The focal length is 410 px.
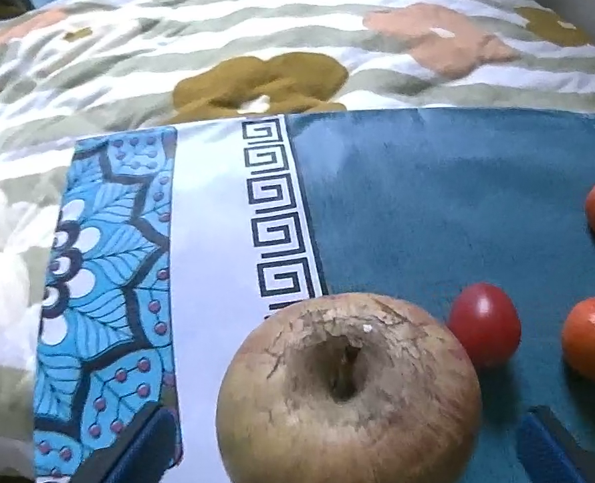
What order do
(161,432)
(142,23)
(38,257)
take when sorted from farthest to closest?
(142,23), (38,257), (161,432)

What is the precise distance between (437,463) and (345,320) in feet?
0.137

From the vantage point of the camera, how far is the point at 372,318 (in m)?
0.101

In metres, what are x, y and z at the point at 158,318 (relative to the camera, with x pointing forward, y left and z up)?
(0.159, 0.057, -0.030)

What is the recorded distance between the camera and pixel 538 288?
0.168 metres

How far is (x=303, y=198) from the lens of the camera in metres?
0.196

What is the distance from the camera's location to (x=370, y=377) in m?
0.088

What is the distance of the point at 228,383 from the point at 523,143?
230mm

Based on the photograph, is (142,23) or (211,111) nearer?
(211,111)

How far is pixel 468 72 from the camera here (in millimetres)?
622

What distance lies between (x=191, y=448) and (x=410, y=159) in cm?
17.6

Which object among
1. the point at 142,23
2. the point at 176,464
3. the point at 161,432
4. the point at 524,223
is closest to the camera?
the point at 161,432

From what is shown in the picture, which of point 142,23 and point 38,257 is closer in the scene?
point 38,257

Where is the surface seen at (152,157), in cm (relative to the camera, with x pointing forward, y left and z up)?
(21.4, 8.0, 4.7)

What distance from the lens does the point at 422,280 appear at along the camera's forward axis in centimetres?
17.0

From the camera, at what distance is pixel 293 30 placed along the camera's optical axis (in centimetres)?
64.6

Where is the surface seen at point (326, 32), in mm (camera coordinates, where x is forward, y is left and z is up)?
(642, -40, 362)

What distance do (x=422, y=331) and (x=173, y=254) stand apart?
119 millimetres

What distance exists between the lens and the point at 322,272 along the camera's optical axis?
0.567 ft

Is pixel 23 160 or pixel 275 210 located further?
pixel 23 160

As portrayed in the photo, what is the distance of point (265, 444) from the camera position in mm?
82

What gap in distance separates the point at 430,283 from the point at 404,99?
1.512 feet

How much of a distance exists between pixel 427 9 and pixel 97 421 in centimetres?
89.3
